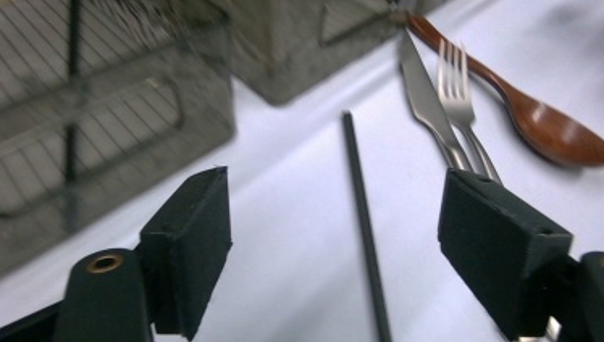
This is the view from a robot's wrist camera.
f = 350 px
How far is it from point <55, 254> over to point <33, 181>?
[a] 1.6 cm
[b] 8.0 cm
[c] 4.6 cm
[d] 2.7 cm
[c] 4.6 cm
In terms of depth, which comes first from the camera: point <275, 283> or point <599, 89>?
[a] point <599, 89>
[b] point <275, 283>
[b] point <275, 283>
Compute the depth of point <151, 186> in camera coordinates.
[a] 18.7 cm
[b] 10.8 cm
[a] 18.7 cm
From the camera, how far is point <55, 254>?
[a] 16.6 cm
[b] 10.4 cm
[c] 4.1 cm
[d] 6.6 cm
[a] 16.6 cm
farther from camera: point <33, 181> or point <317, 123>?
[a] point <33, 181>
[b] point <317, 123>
[b] point <317, 123>
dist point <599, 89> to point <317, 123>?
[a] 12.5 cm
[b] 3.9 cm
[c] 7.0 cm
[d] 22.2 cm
[d] 22.2 cm
